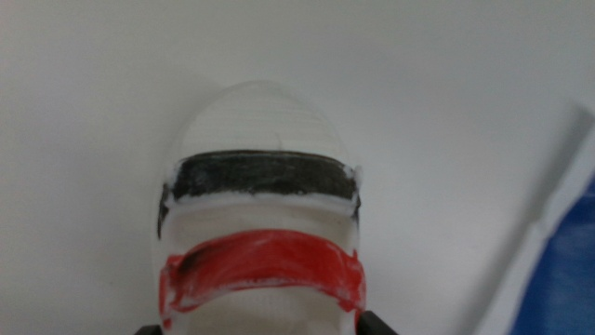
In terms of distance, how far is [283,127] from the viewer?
0.382 ft

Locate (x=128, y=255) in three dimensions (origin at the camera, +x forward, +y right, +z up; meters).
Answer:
(0.140, -0.056, -0.029)

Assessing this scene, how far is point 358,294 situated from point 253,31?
9.1cm

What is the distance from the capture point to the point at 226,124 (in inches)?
4.50

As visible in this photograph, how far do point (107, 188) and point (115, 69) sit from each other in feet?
0.12

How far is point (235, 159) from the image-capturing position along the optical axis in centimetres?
10.5

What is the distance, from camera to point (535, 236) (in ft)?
0.50

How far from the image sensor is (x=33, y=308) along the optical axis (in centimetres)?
13.8

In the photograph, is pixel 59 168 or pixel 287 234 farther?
pixel 59 168

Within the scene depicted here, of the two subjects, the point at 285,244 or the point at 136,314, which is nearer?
the point at 285,244

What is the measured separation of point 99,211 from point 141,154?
23 mm

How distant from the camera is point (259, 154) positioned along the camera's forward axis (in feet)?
0.35

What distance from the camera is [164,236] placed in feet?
0.34

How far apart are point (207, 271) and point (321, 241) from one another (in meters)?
0.03

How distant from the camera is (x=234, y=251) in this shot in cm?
9.7

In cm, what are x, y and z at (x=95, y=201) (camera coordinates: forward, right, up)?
(13.7, -6.5, -1.1)

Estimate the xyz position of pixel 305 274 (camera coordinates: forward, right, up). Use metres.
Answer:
(0.098, 0.002, -0.025)

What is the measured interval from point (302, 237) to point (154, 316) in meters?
0.07

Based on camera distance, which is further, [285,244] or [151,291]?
[151,291]

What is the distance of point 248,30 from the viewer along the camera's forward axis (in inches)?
5.35

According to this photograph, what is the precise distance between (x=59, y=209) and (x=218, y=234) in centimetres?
6.6
